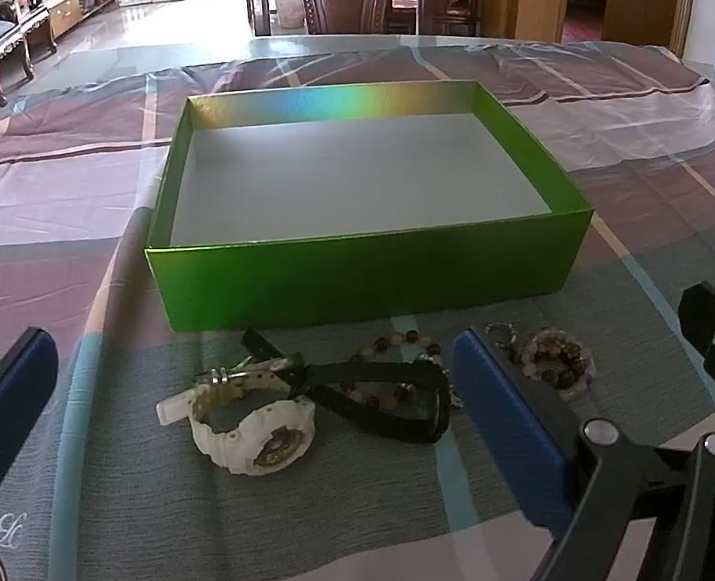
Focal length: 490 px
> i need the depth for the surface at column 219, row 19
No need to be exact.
About 328 cm.
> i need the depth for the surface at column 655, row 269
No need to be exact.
About 36 cm.
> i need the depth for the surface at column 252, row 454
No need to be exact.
About 22 cm.
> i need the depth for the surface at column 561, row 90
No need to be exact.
About 60 cm.
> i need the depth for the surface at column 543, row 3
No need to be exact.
About 194 cm.
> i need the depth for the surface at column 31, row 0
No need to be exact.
About 249 cm.
